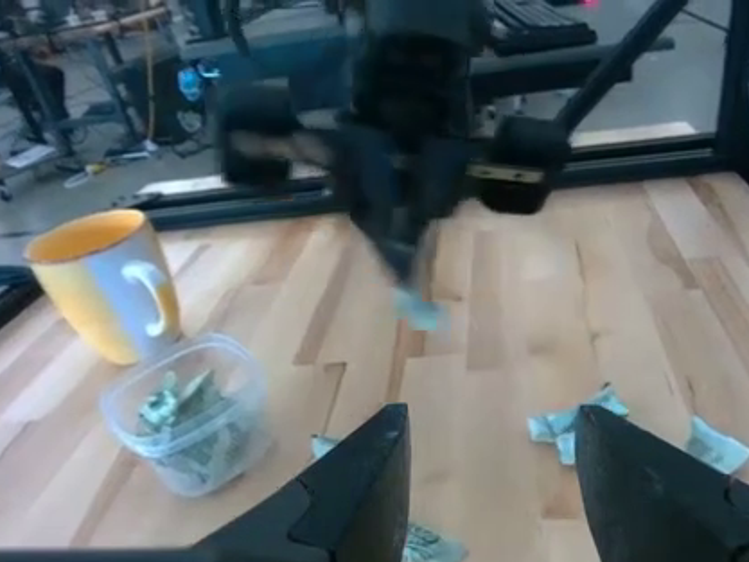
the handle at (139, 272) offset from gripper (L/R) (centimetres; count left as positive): 22.8
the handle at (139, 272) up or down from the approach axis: down
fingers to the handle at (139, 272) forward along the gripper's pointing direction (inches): 12.1
